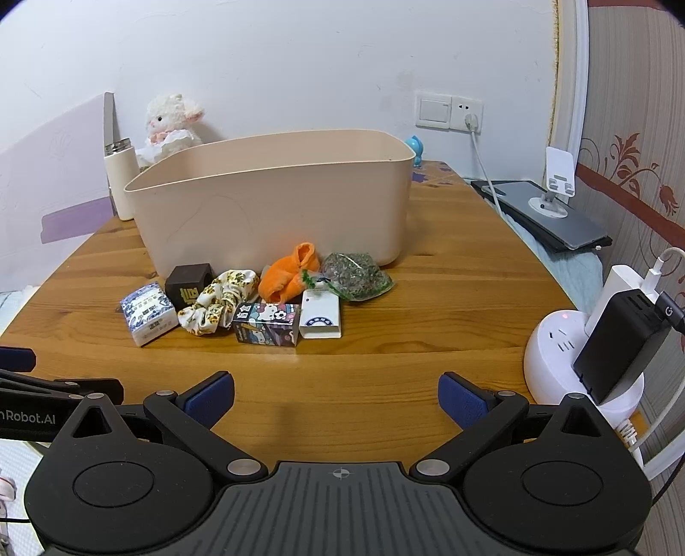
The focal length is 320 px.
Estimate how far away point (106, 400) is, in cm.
7.2
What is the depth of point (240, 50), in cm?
53.7
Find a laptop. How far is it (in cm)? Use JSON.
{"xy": [575, 229], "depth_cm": 52.3}
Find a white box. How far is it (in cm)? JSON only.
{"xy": [320, 319], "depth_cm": 25.3}
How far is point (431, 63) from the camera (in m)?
0.570
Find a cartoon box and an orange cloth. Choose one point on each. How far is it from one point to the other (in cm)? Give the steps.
Cartoon box: at (266, 327), depth ≈ 24.0 cm
Orange cloth: at (291, 274), depth ≈ 27.6 cm
Difference across the image ≈ 4.6 cm
Depth difference = 27.6 - 24.0 = 3.6 cm
Straight-line distance = sqrt(difference across the image^2 + depth difference^2) = sqrt(4.6^2 + 3.6^2) = 5.8 cm
